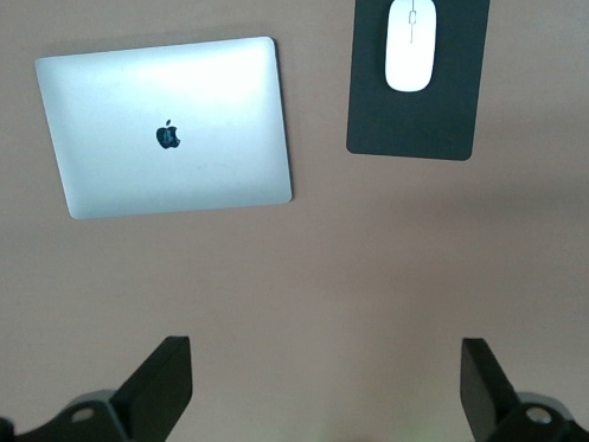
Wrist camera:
Of the silver laptop and the mouse, which object has the smaller physical size? -> the mouse
Answer right or left: where is the mouse relative to the silver laptop in the photo? -> right
Assuming the silver laptop stays put, should the mouse be carried down or up in the picture to reach it? -> down
